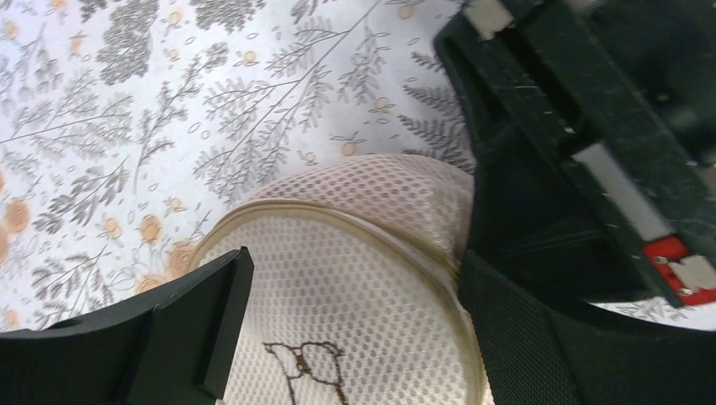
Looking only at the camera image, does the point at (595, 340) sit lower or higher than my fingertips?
Lower.
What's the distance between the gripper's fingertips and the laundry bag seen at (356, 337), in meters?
0.036 meters.
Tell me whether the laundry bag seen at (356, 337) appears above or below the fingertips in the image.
Below.
